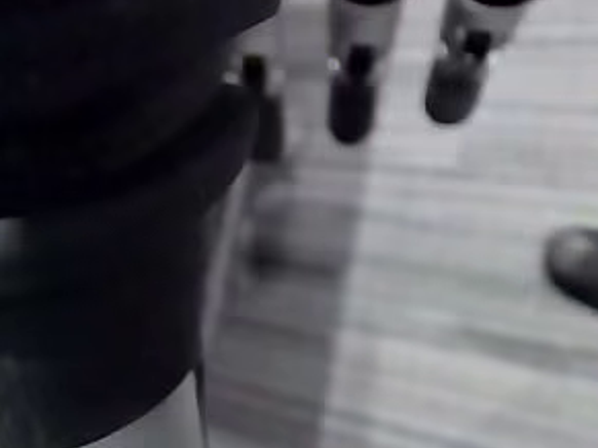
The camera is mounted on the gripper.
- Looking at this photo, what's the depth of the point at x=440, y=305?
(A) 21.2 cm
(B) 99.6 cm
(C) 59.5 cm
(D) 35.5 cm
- C
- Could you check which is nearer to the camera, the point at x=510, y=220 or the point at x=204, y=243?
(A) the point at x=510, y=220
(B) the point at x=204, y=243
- B
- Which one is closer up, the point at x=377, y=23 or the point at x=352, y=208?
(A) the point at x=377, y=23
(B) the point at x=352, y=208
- A
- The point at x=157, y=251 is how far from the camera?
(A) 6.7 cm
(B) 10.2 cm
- A
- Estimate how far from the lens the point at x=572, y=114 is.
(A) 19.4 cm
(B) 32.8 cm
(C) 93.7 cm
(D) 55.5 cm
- D
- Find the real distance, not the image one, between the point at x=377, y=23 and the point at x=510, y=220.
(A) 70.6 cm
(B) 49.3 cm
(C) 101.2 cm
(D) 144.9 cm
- B
